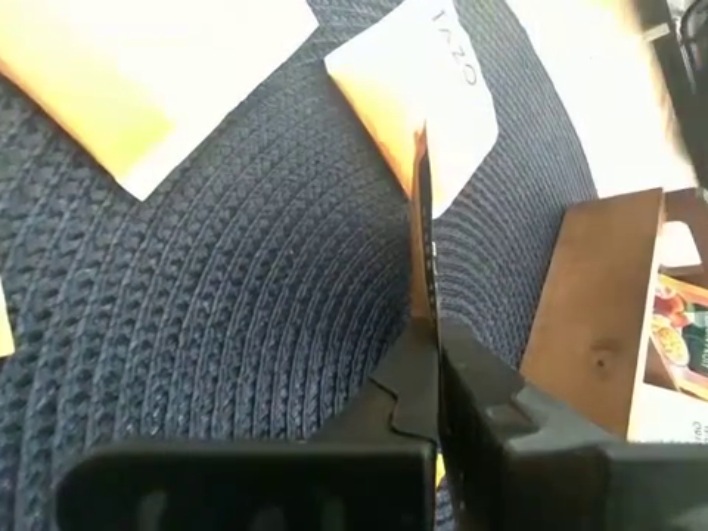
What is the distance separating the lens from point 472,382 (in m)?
0.07

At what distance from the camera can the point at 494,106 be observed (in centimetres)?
21.7

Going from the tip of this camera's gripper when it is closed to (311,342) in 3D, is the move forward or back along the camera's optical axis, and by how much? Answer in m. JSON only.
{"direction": "forward", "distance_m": 0.023}

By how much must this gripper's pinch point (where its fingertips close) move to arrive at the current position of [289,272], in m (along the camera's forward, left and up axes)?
(0.020, 0.032, 0.016)

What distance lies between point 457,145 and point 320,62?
6.5 centimetres

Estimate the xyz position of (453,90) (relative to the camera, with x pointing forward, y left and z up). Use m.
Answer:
(0.183, -0.039, 0.067)

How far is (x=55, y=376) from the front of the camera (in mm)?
89

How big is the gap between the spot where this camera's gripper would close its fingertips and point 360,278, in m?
0.04

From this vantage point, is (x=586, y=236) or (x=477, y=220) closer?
(x=477, y=220)

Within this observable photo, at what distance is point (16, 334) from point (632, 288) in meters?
0.21

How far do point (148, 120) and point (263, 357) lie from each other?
6.0 centimetres

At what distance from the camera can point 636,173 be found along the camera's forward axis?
0.38 m

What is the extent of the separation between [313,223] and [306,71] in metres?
0.04

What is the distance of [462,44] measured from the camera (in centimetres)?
19.3

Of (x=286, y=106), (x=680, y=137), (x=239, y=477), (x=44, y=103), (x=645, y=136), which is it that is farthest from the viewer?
(x=680, y=137)

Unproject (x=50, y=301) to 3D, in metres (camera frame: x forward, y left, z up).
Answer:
(0.090, 0.055, -0.007)

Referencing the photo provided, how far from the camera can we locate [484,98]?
200 millimetres

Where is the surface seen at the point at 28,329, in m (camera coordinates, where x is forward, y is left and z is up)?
(0.087, 0.057, -0.011)

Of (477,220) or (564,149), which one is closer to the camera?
(477,220)

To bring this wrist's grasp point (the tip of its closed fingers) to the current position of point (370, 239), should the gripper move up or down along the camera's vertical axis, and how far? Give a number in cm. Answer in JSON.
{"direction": "up", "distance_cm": 2.6}

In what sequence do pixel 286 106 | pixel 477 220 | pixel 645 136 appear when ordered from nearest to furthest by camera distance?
1. pixel 286 106
2. pixel 477 220
3. pixel 645 136

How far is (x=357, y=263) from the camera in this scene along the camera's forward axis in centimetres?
14.7

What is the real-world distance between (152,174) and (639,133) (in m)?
0.42

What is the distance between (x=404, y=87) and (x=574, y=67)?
0.19m

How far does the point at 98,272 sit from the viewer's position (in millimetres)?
96

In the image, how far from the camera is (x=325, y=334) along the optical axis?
0.14m
